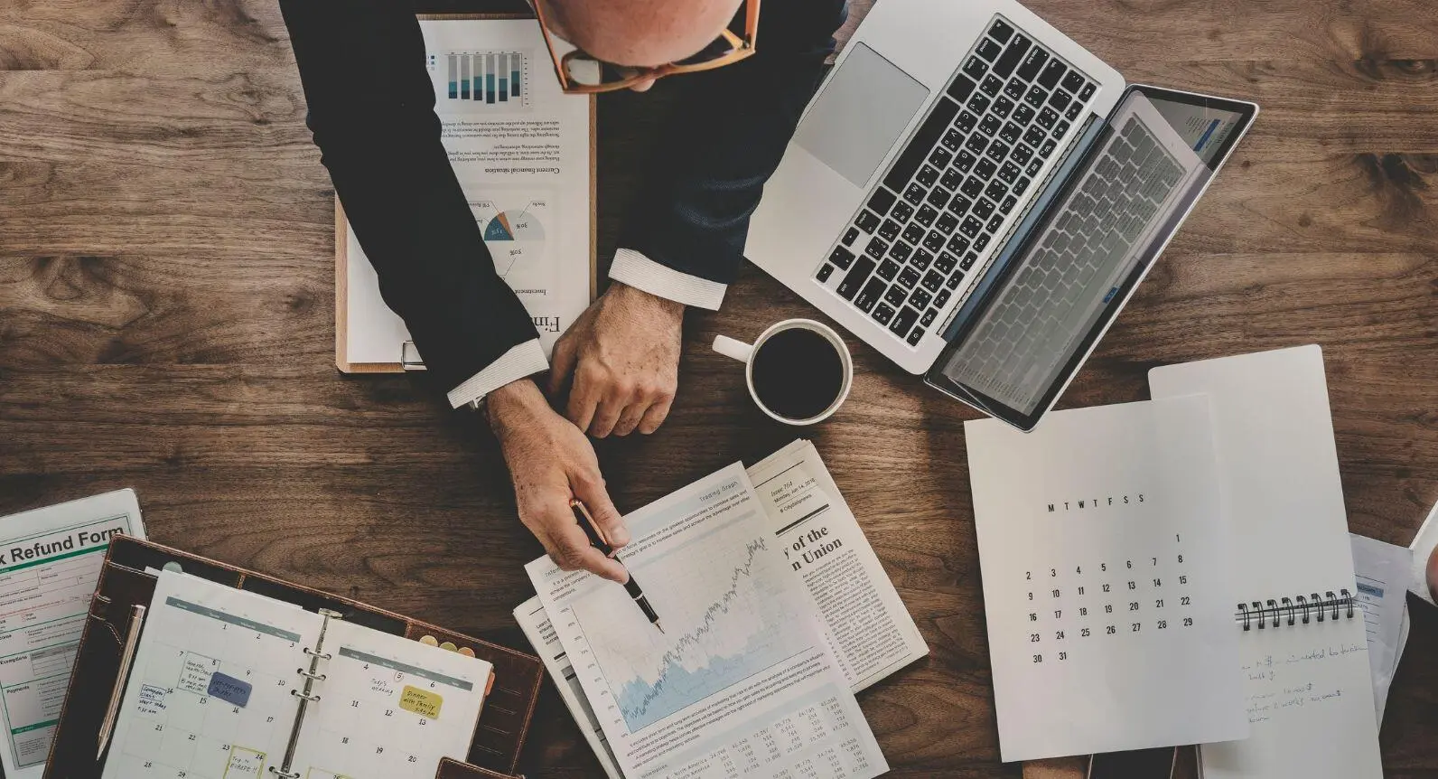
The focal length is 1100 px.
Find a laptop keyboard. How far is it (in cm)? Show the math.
Location: (955, 180)
Edges: (866, 313), (1047, 51)
Apparent size = sqrt((1047 - 866)**2 + (313 - 51)**2) = 318 px
Actual size ~ 27.3 cm
Depth = focal length * actual size / apparent size = 1100 * 27.3 / 318 = 94.4 cm
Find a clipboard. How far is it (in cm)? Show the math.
Location: (341, 240)
Edges: (335, 364), (531, 16)
Apparent size = sqrt((531 - 335)**2 + (364 - 16)**2) = 399 px
Actual size ~ 34.4 cm
Depth = focal length * actual size / apparent size = 1100 * 34.4 / 399 = 94.8 cm
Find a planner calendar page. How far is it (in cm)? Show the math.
Location: (1106, 580)
Edges: (1088, 410), (1124, 747)
Apparent size = sqrt((1124 - 1088)**2 + (747 - 410)**2) = 339 px
Actual size ~ 29.2 cm
Depth = focal length * actual size / apparent size = 1100 * 29.2 / 339 = 94.7 cm
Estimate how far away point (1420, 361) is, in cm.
97.9
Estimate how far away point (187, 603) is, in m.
0.912
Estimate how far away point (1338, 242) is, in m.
0.982
